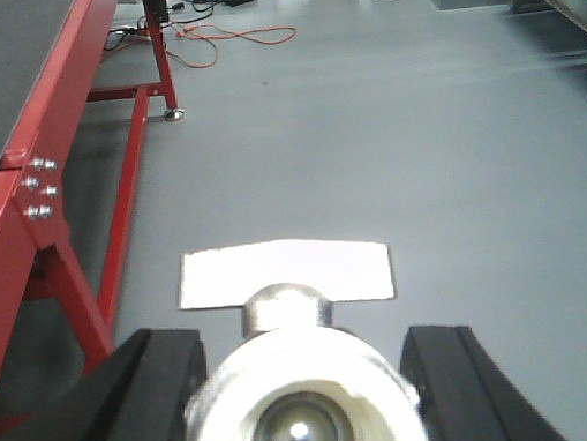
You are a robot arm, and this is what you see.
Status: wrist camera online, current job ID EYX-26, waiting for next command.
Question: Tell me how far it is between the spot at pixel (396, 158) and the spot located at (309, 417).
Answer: 6.6 feet.

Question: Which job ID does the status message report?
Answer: EYX-26

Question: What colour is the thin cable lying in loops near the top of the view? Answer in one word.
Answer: Orange

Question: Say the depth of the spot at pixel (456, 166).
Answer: 6.6 feet.

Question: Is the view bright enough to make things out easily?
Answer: Yes, the scene is evenly lit and easy to make out.

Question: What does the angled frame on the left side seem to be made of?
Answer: Painted metal

